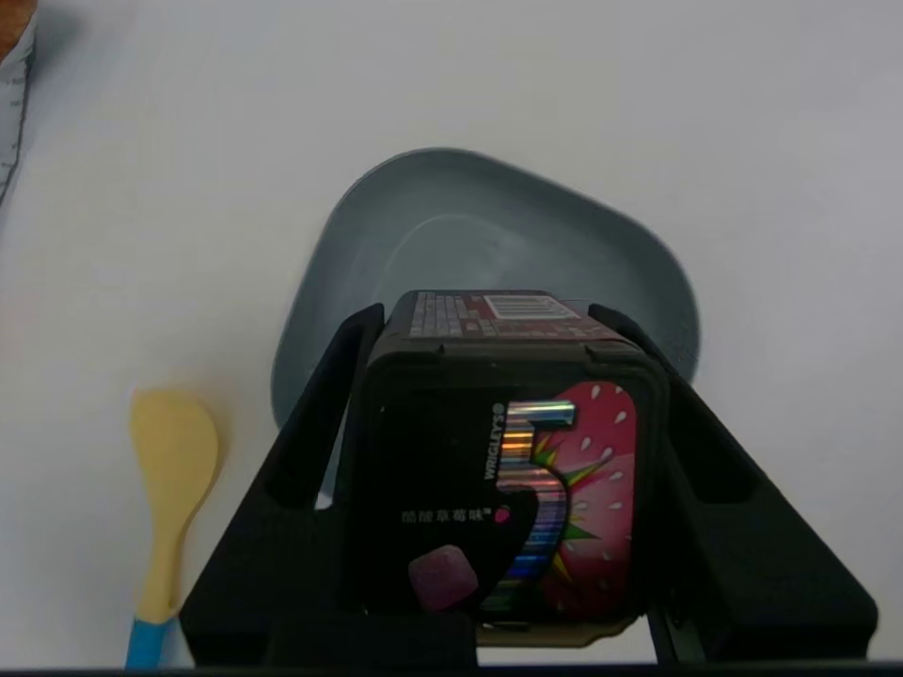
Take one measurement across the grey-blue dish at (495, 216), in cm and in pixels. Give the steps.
Actual size ≈ 12.7 cm
Edges: (295, 294), (670, 251)
Apparent size = sqrt((670 - 295)^2 + (294 - 251)^2) = 377 px
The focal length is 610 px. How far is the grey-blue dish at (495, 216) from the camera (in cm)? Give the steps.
Distance = focal length * actual size / apparent size = 610 * 12.7 / 377 = 20.5 cm
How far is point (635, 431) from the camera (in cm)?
9.0
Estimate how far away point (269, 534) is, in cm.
8.4
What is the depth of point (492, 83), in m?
0.221
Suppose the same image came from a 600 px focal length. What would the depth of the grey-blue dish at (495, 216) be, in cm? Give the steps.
Distance = focal length * actual size / apparent size = 600 * 12.7 / 377 = 20.2 cm
